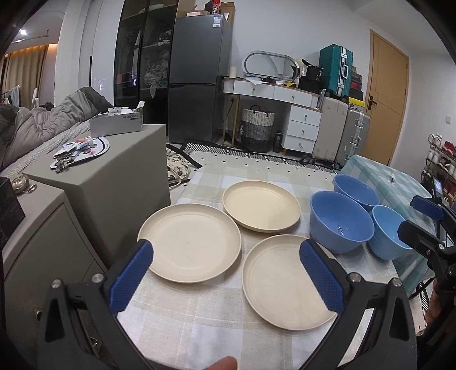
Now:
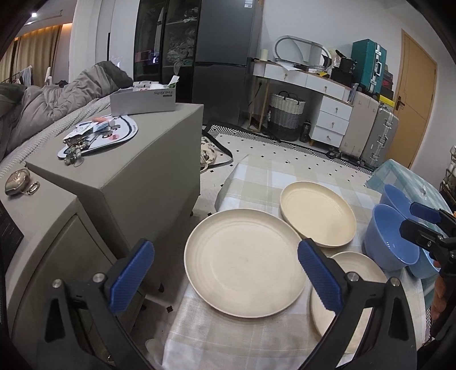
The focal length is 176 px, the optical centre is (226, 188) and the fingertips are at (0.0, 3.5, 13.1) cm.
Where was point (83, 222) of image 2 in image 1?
[67, 210]
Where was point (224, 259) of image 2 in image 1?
[169, 241]
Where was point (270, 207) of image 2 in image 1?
[217, 203]
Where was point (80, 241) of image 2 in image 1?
[64, 224]
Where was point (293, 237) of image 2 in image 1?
[230, 223]
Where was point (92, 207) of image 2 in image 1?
[74, 200]
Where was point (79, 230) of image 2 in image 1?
[64, 215]
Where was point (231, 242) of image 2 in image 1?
[178, 229]
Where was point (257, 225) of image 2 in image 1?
[199, 216]
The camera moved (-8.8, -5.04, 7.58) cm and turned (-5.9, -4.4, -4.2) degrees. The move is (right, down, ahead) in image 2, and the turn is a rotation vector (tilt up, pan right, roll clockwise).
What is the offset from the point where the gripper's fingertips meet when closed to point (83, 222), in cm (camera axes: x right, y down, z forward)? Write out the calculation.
Same point in image 1: (67, 210)
Lens distortion: too large to triangulate
Depth: about 17.3 cm
Right of the camera: about -19.1 cm
Down from the camera: about 4.6 cm
Offset = (right, down, depth) - fingertips = (-19.1, 4.6, 17.3) - (0.0, 3.5, 13.1) = (-19.1, 1.1, 4.2) cm
Between the fingers? no
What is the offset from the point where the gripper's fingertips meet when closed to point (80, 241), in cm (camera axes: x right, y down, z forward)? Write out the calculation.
Same point in image 1: (64, 224)
Lens distortion: too large to triangulate
Depth: about 16.6 cm
Right of the camera: about -19.6 cm
Down from the camera: about 7.1 cm
Offset = (right, down, depth) - fingertips = (-19.6, 7.1, 16.6) - (0.0, 3.5, 13.1) = (-19.6, 3.6, 3.5) cm
Between the fingers? no
